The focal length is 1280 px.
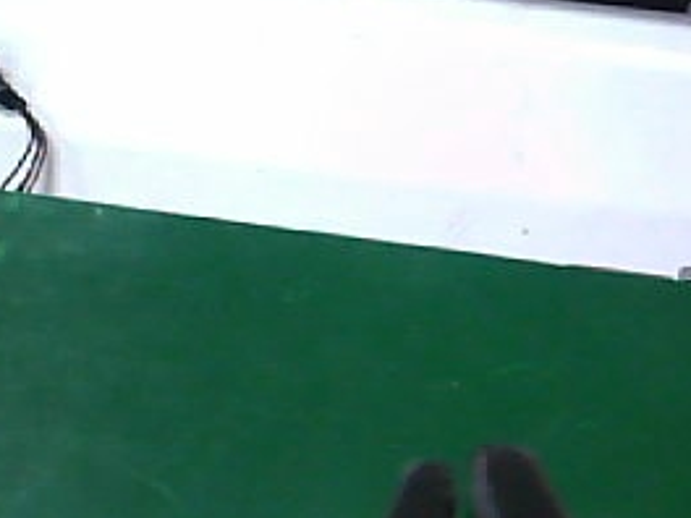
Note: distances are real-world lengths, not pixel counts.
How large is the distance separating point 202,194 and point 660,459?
0.673 ft

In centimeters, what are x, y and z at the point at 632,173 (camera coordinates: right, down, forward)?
(10.5, -3.1, 46.2)

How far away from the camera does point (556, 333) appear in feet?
1.149

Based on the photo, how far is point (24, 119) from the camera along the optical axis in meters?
0.490

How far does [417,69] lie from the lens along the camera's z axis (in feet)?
1.628

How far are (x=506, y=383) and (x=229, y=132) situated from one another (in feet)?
0.600

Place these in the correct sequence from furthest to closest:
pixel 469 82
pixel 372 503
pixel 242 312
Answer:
pixel 469 82 → pixel 242 312 → pixel 372 503

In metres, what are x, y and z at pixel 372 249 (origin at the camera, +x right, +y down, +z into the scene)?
(0.008, -0.003, 0.369)

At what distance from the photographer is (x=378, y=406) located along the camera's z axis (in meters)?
0.343

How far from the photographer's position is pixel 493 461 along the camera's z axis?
11.0 centimetres

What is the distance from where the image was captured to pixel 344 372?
349 mm

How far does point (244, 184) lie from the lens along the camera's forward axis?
0.468 m

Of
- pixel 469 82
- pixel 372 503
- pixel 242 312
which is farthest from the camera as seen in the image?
pixel 469 82

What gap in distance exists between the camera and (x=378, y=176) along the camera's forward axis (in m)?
0.467

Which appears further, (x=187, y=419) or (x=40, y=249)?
(x=40, y=249)

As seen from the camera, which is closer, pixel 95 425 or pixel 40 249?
pixel 95 425

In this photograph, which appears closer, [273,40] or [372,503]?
[372,503]

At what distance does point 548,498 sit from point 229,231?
0.279 meters

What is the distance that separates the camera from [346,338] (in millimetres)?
355

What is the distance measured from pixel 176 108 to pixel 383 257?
15.5cm

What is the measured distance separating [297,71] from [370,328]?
0.172m

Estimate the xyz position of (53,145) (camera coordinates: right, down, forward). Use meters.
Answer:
(-0.106, -0.042, 0.483)

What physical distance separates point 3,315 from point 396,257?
10.9 centimetres
